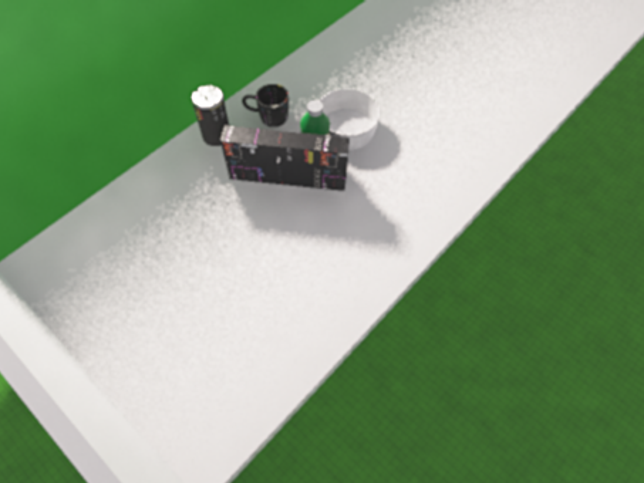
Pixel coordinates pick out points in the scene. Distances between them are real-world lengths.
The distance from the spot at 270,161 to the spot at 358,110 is 0.29 m.
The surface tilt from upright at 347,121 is 90 deg.
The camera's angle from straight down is 31 deg.
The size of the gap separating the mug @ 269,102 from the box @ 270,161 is 0.11 m.
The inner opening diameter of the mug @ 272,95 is 0.07 m.
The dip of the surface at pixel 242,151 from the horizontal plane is 89 deg.
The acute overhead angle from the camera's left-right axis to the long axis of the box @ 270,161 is 7 deg.
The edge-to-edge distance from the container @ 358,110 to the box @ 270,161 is 0.07 m.
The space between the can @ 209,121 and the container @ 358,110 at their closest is 0.19 m.
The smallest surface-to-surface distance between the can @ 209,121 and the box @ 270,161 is 0.06 m.
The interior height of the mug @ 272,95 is 0.06 m.
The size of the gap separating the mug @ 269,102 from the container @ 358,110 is 0.07 m.
